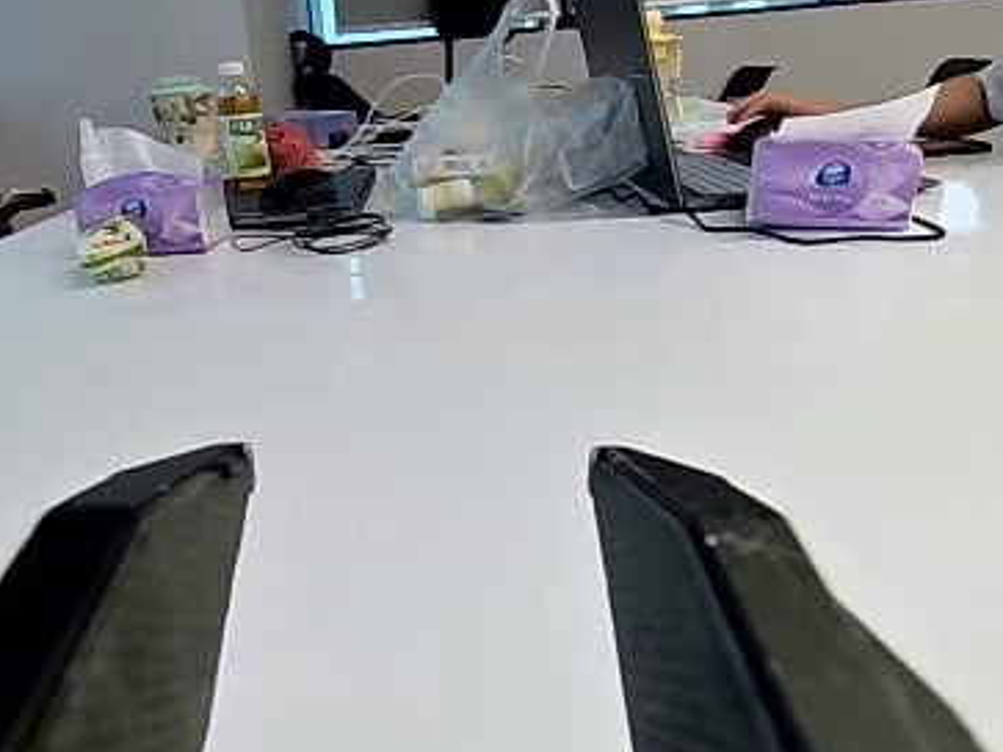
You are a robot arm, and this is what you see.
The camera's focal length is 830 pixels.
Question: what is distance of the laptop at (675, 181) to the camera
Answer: 808 millimeters

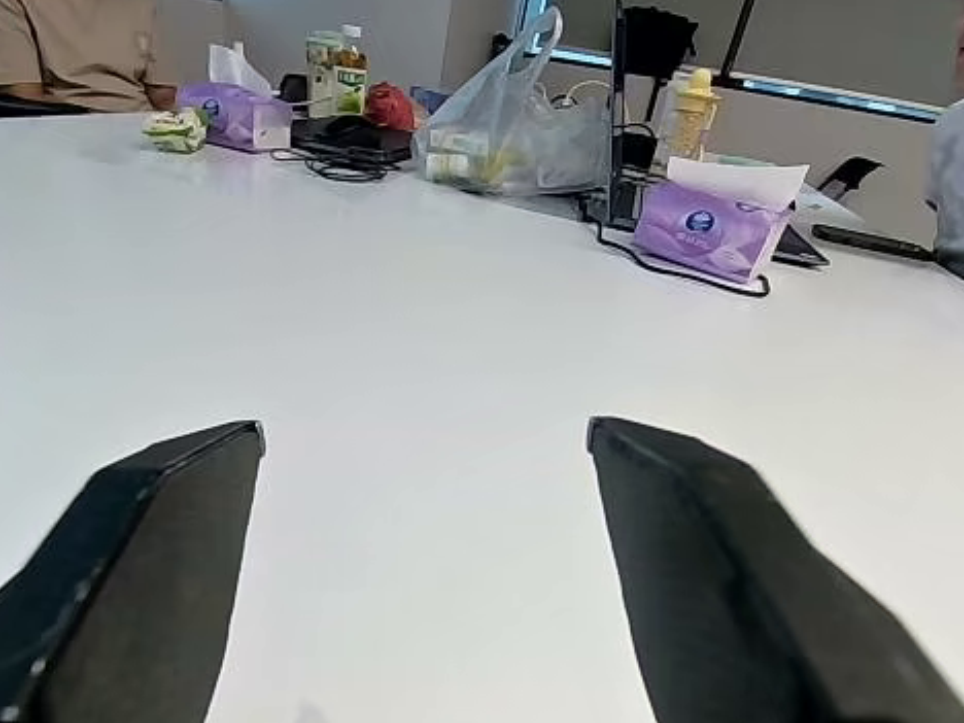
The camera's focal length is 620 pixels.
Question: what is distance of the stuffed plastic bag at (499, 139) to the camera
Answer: 783 millimeters

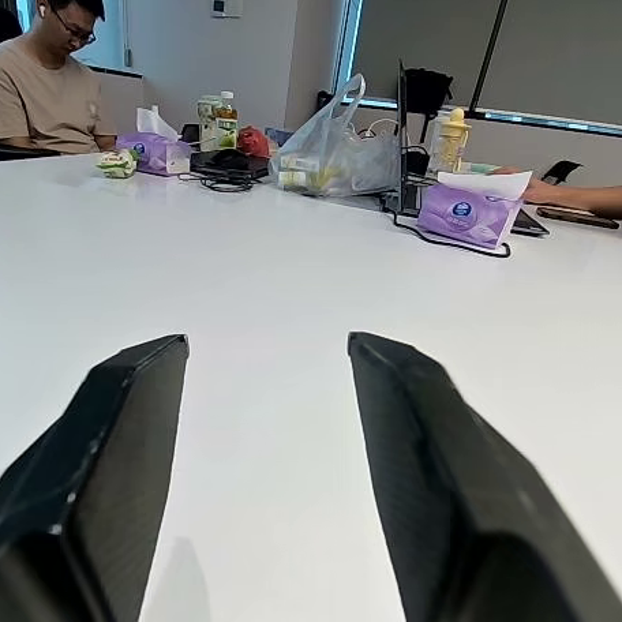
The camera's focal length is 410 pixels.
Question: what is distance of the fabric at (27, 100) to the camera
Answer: 1275 millimeters

